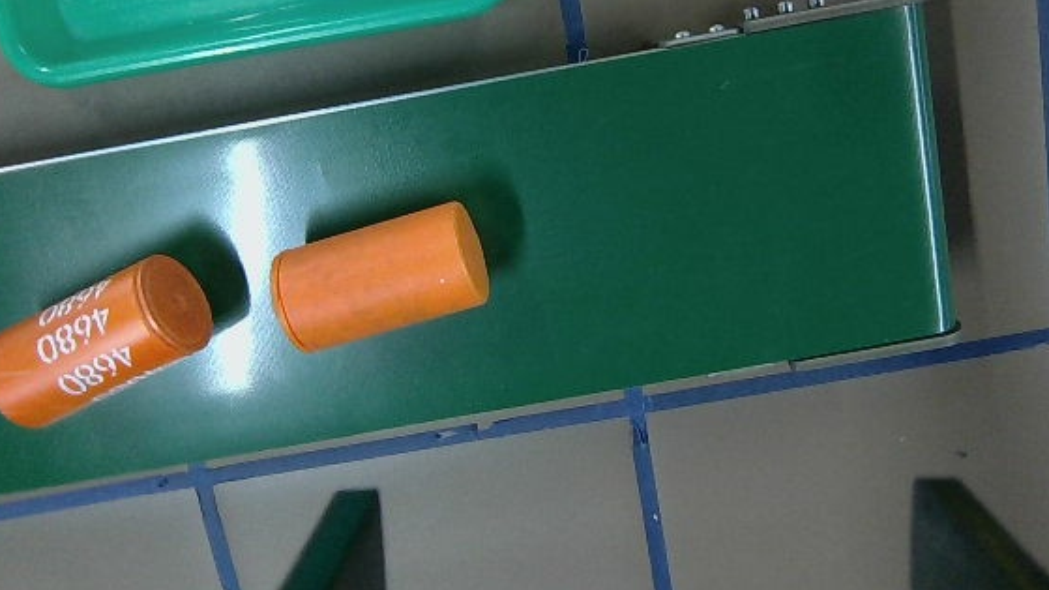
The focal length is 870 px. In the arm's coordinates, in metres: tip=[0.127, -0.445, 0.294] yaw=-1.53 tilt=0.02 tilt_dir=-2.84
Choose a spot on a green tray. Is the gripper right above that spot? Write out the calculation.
Green tray: pixel (709, 206)
Spot straight below the gripper: (602, 252)
Gap right in the image ≈ 0.047 m
Gap up in the image ≈ 0.019 m
Image right, in the arm's axes = (cos(yaw), sin(yaw)) = (cos(-1.53), sin(-1.53)) = (0.041, -0.999)
Image up, in the arm's axes = (-sin(yaw), cos(yaw)) = (0.999, 0.041)
Move = gap right × image right + gap up × image up = 0.047 × (0.041, -0.999) + 0.019 × (0.999, 0.041) = (0.021, -0.046) m
Goal = tip + move = (0.127, -0.445) + (0.021, -0.046) = (0.148, -0.491) m
Length of the move = √(0.021² + (-0.046)²) = 0.051 m
Lined up (within 0.02 m)? 0.051 ≥ 0.02, so no
